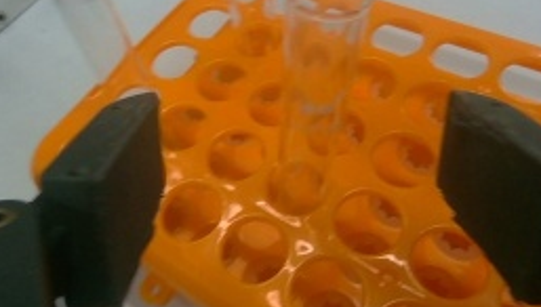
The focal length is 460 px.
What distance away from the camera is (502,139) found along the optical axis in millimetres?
77

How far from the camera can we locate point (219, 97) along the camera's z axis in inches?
6.24

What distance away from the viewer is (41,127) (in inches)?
8.88

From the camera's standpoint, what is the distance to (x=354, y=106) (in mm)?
144

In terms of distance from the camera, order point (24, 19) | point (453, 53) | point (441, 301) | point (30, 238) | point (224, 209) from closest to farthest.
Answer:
point (30, 238)
point (441, 301)
point (224, 209)
point (453, 53)
point (24, 19)

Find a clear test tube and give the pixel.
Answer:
(321, 62)

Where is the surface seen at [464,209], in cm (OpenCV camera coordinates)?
(3.8, 1.1, 9.0)

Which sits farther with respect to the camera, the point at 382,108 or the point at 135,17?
the point at 135,17

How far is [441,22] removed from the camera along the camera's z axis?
15.9 cm

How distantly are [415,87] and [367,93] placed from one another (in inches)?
0.61

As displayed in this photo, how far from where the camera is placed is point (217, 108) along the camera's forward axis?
0.500 ft

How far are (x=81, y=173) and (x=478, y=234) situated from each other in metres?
0.070

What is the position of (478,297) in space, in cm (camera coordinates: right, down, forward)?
(4.9, 3.4, 11.0)

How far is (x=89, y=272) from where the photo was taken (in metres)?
0.070

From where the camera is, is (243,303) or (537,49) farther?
(537,49)

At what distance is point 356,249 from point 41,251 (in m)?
0.082

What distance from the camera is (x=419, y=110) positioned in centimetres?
14.2

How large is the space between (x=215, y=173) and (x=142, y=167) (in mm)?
56
